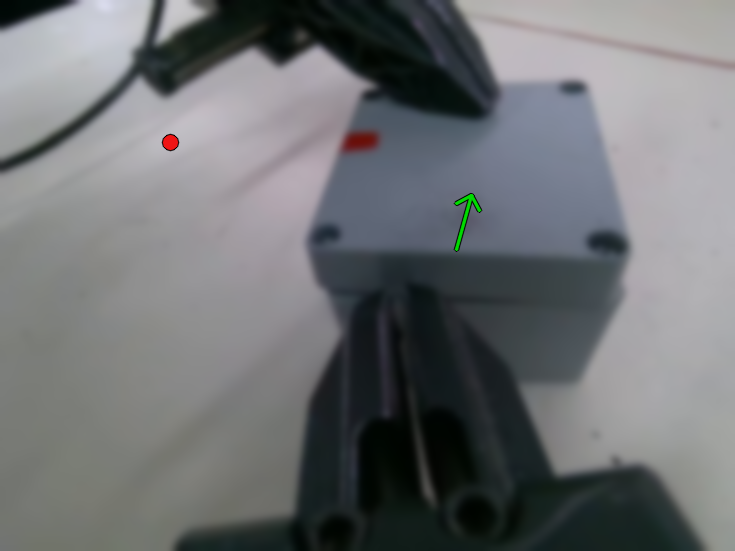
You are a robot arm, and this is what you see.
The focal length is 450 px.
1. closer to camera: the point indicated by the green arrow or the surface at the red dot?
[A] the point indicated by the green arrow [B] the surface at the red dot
A
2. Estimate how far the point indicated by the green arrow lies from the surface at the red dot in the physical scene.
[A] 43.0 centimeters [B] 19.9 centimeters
B
